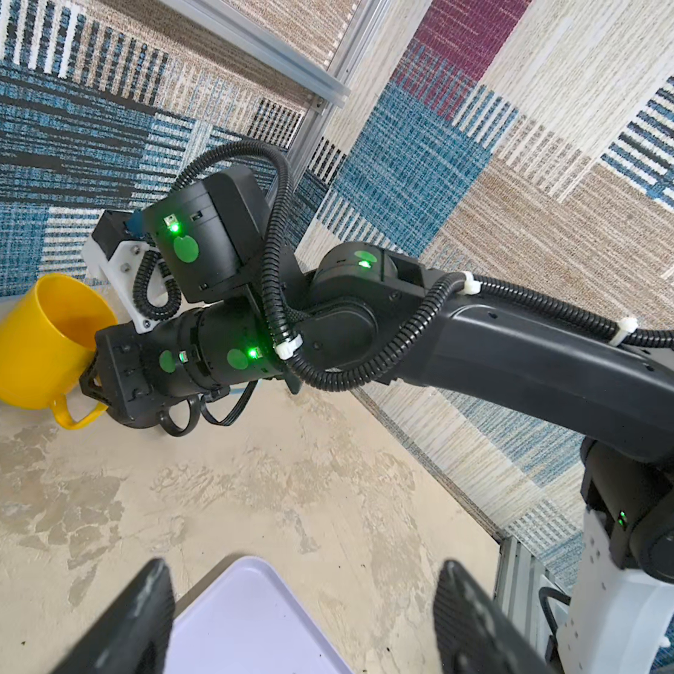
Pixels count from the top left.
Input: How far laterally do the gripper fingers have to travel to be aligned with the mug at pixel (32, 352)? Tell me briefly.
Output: Looks like 0.222 meters left.
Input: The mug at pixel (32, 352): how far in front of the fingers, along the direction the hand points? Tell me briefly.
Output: Something like 0.228 meters.
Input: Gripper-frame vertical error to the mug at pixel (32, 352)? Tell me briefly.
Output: You'd move 0.059 meters down.
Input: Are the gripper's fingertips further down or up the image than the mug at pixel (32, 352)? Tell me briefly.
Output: In the image, the gripper's fingertips appear further down.
